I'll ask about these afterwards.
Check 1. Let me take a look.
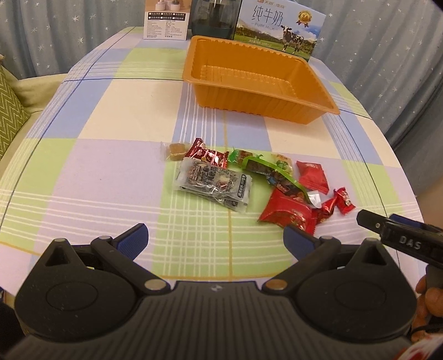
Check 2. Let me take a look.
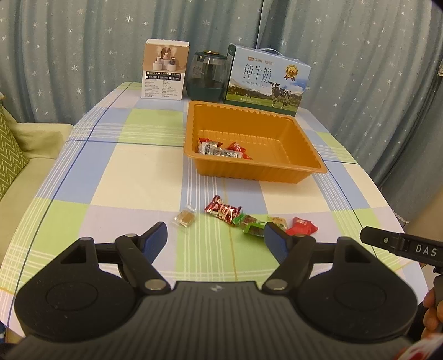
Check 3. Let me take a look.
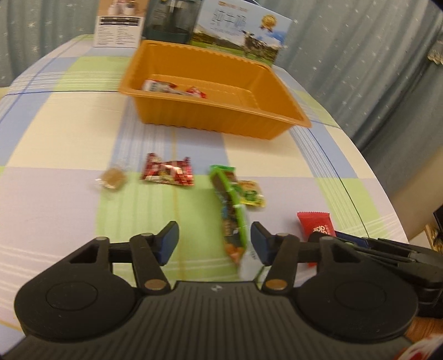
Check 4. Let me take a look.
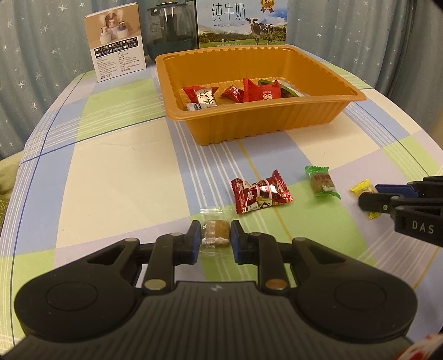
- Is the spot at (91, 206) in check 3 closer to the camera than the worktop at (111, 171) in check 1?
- yes
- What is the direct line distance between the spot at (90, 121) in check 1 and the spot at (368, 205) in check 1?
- 18.7in
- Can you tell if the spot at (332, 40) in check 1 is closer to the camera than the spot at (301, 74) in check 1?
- no
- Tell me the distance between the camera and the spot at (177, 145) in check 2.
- 17.3in
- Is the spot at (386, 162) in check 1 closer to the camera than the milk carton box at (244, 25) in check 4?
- yes
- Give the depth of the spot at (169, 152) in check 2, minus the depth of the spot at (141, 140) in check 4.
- 6.3in
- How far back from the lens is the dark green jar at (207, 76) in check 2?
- 23.0in
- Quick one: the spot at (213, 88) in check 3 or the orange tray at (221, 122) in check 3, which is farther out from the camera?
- the spot at (213, 88) in check 3
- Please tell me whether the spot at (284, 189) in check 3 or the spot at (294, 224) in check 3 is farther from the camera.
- the spot at (284, 189) in check 3
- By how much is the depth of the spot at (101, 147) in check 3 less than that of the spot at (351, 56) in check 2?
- 18.9in
